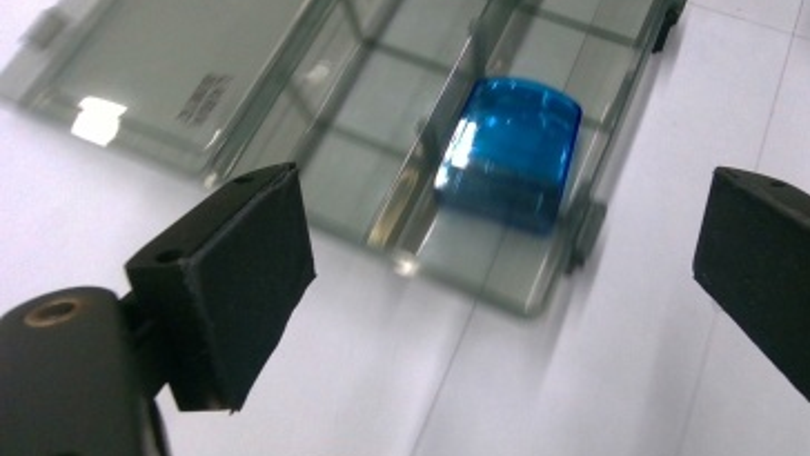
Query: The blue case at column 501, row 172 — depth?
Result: Approx. 193 mm
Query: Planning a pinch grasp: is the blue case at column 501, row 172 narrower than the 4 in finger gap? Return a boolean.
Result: True
